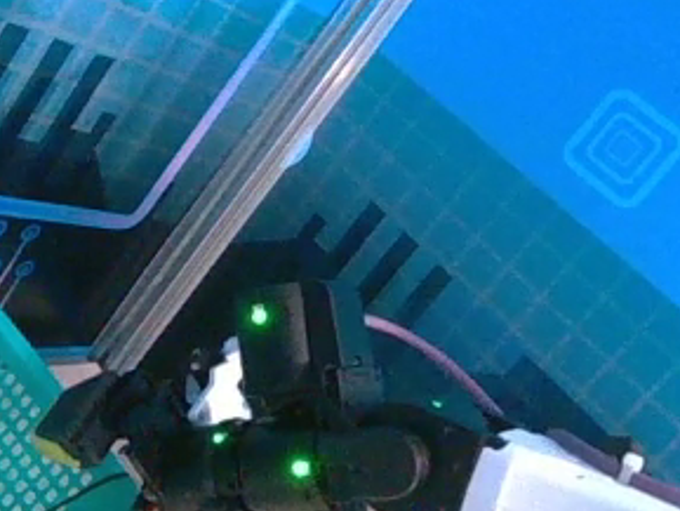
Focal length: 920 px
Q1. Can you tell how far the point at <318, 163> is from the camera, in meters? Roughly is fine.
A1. about 0.87 m

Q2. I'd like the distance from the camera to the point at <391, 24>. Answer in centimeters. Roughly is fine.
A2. about 83 cm

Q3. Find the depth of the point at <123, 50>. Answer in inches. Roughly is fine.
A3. about 27 in

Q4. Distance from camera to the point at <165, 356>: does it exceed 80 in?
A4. no

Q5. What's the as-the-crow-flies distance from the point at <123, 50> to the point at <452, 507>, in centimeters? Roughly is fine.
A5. about 43 cm

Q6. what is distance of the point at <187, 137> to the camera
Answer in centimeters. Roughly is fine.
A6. about 81 cm

